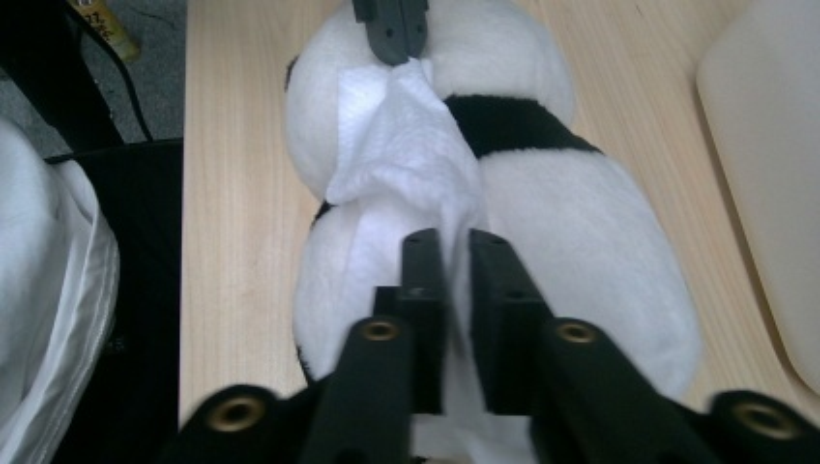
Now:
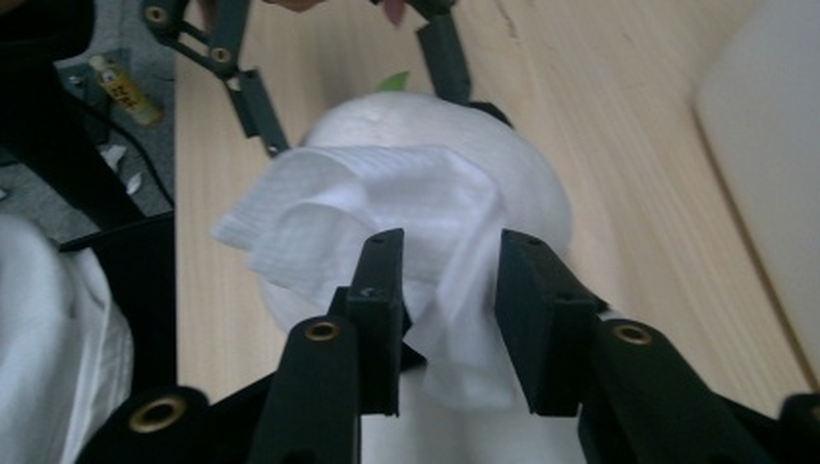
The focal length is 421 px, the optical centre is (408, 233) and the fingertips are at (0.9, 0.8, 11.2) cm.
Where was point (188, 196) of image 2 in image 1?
[197, 125]
